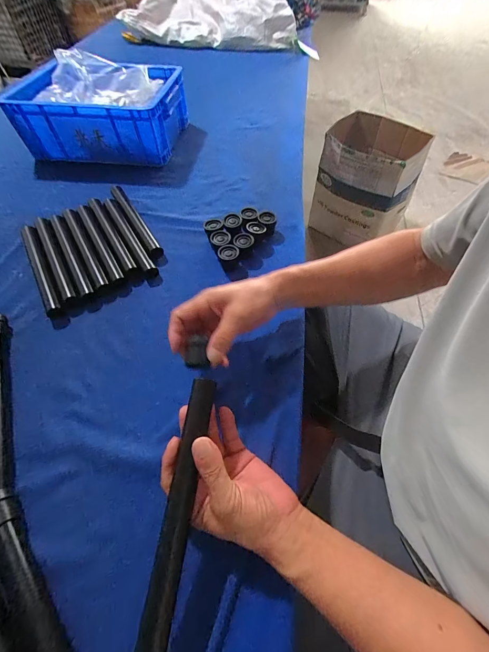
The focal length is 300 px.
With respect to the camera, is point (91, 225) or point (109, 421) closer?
point (109, 421)

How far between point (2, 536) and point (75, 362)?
0.192 metres

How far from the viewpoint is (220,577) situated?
30.5 cm

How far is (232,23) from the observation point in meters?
1.098

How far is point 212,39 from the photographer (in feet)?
3.644

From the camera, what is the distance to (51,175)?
694 mm

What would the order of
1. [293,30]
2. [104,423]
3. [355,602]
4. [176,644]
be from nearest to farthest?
1. [355,602]
2. [176,644]
3. [104,423]
4. [293,30]

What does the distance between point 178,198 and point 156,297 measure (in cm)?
25.7

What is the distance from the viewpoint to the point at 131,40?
1.084m

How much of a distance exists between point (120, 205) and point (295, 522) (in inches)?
23.07

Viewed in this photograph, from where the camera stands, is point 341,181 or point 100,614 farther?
point 341,181

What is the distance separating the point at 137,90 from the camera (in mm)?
648

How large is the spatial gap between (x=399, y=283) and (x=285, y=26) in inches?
52.64

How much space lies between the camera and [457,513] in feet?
0.816

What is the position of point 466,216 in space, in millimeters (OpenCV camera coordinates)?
(239, -119, 298)

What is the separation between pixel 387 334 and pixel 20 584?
565 millimetres

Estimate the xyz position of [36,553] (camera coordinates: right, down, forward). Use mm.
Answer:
(-209, 227, 326)

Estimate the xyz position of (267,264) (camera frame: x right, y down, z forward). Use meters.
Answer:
(0.044, -0.114, 0.526)

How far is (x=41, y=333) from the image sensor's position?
0.454 meters

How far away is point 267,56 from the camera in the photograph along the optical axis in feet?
3.626

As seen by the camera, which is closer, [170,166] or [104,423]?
[104,423]

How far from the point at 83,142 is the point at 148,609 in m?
0.784

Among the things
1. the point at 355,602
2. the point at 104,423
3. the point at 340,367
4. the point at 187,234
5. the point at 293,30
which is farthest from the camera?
the point at 293,30
